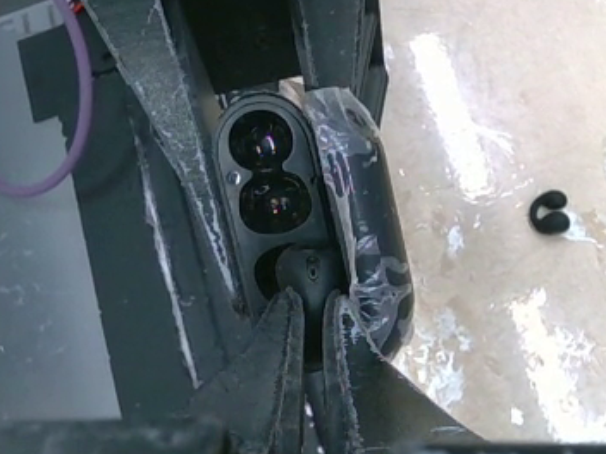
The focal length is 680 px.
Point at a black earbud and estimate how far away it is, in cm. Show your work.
Location: (555, 222)
Edges: (545, 193), (552, 234)
Span in the image = sqrt((552 - 545)^2 + (234 - 193)^2) = 42 px
True span: about 2.5 cm
Depth = focal length * true span / span in the image = 680 * 2.5 / 42 = 40.5 cm
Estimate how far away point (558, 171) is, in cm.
41.1
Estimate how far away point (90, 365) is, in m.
0.414
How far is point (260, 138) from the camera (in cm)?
15.9
